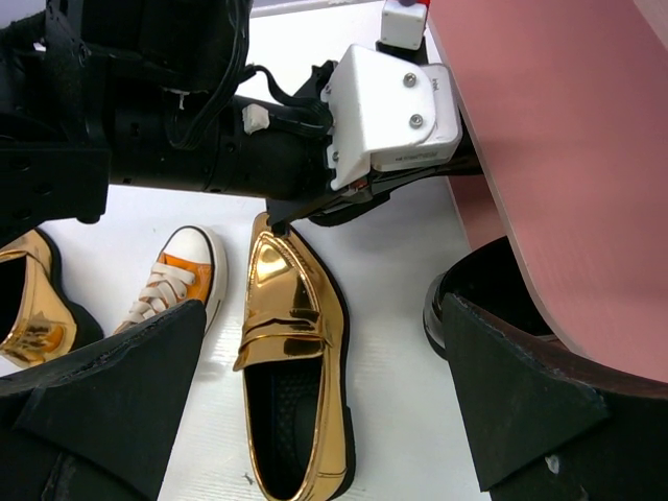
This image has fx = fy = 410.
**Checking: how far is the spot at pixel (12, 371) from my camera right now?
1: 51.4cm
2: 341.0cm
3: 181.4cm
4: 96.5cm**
1

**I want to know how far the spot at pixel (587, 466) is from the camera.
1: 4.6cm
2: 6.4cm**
2

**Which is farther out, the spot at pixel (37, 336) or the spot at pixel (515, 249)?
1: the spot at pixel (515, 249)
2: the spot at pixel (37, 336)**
2

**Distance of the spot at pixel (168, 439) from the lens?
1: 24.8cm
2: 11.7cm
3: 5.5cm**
2

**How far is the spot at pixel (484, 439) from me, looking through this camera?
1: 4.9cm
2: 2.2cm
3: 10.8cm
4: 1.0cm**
3

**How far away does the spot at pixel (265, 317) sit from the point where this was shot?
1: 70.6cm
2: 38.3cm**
2

